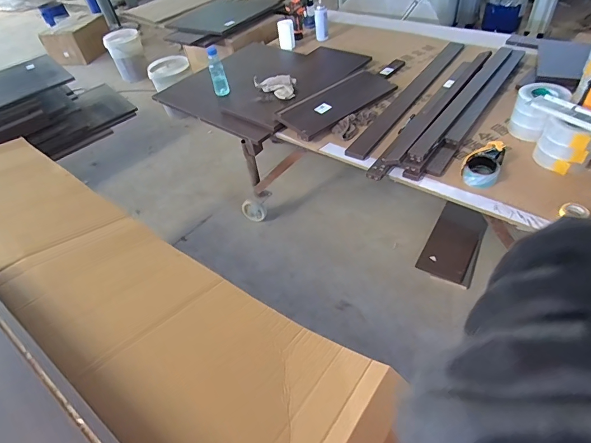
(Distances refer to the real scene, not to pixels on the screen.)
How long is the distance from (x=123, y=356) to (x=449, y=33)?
87.97 inches

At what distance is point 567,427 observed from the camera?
0.097m

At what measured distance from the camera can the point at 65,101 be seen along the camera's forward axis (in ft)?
7.924

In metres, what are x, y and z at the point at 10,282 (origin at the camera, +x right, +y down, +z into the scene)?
(-0.688, 0.147, 0.898)

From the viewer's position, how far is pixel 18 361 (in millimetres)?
659

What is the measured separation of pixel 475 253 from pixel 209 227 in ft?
4.493

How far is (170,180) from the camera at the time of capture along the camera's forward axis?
2.427m

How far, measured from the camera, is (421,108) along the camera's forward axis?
1.441m

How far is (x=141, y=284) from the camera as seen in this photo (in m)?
0.880

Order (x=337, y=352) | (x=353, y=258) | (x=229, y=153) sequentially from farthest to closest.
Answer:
(x=229, y=153) > (x=353, y=258) > (x=337, y=352)

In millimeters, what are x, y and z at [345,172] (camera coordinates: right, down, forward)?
(275, -272, 2066)

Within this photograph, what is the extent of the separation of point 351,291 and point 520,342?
1.566 meters

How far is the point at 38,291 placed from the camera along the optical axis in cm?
86.8

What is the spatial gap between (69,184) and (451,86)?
148.1cm

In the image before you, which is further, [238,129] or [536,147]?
[238,129]

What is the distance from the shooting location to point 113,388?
655mm

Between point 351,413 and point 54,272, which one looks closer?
point 351,413

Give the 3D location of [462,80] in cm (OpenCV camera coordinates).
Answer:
(69.2, -58.6, 154.1)

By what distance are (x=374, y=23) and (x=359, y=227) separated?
47.75 inches

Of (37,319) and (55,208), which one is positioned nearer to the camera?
(37,319)

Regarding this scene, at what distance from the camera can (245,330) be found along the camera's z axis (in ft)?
2.519

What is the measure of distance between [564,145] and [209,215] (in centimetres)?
168.3

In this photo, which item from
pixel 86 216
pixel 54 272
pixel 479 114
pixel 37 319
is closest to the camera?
pixel 37 319
